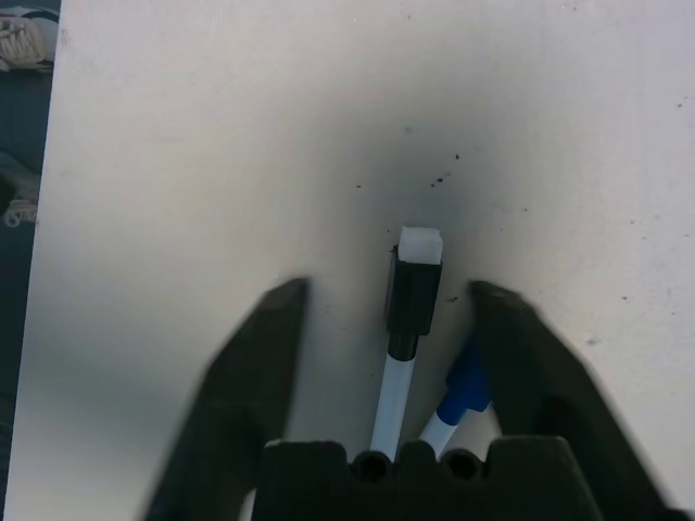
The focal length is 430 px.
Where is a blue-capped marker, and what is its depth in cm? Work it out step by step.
Position in the image: (467, 393)
Opposite edges: (448, 391), (484, 409)
Size in pixels = sqrt((484 - 448)^2 + (409 - 391)^2) = 40 px
Actual size ≈ 1.2 cm
Depth = focal length * actual size / size in pixels = 430 * 1.2 / 40 = 12.9 cm
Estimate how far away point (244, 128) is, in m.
0.11
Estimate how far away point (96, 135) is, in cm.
10.9
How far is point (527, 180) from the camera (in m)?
0.11
